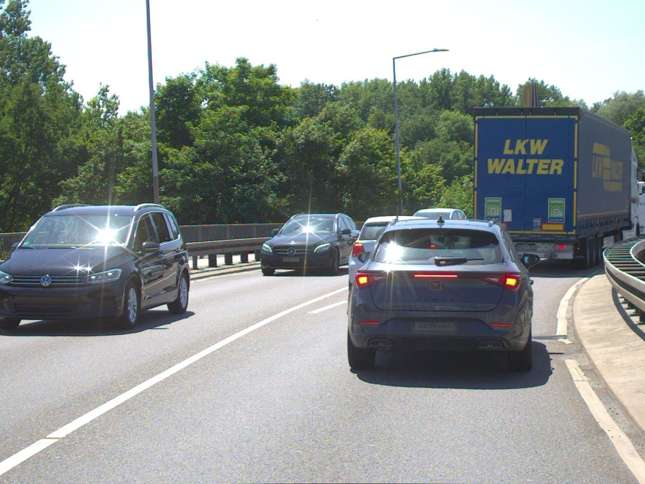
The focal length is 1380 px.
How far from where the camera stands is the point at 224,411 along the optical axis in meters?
10.7

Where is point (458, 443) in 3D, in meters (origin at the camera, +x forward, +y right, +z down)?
(9.20, 0.90, 1.33)

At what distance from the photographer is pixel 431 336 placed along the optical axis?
39.3 feet

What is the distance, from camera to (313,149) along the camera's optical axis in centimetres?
6186

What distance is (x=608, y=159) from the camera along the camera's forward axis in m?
36.1

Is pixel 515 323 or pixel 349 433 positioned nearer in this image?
pixel 349 433

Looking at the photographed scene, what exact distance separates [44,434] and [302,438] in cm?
181

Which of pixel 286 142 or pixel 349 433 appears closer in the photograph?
pixel 349 433

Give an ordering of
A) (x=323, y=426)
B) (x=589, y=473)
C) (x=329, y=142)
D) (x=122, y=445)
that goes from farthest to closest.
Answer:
(x=329, y=142) → (x=323, y=426) → (x=122, y=445) → (x=589, y=473)

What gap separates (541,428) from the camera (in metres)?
9.86

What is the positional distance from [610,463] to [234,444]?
2.49 metres

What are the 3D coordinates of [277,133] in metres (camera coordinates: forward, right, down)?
(60.72, -1.98, -4.75)

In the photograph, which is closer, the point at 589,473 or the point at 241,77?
the point at 589,473

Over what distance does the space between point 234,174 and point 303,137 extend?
349 centimetres

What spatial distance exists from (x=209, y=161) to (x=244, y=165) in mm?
2476

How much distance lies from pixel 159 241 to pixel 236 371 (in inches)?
262

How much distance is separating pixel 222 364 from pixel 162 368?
0.73 metres

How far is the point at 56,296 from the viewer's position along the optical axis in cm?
1757

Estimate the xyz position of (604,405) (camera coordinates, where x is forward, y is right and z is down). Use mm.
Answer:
(10849, 2222, 1277)

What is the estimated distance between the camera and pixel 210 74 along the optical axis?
65.0 metres

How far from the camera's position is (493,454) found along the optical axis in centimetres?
884

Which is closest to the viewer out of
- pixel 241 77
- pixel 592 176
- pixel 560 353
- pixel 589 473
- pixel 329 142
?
pixel 589 473

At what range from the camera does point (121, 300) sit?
1753cm
